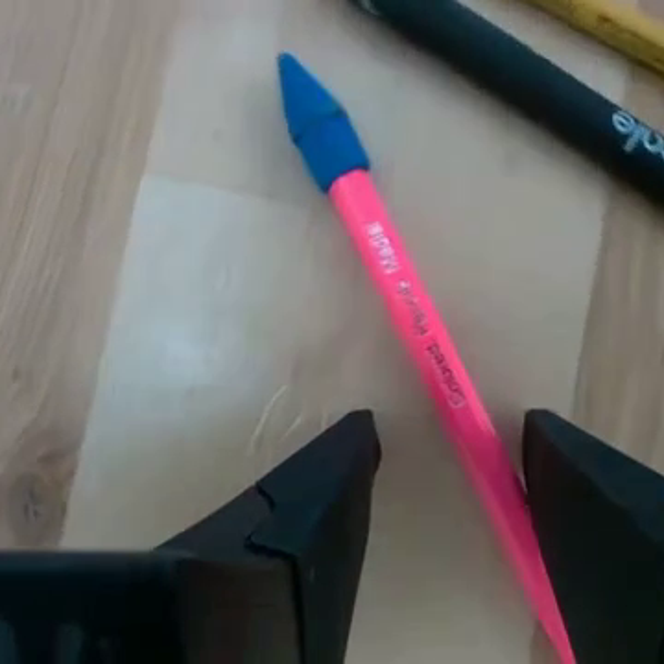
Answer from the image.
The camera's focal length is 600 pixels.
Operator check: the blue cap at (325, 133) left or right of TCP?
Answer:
Left.
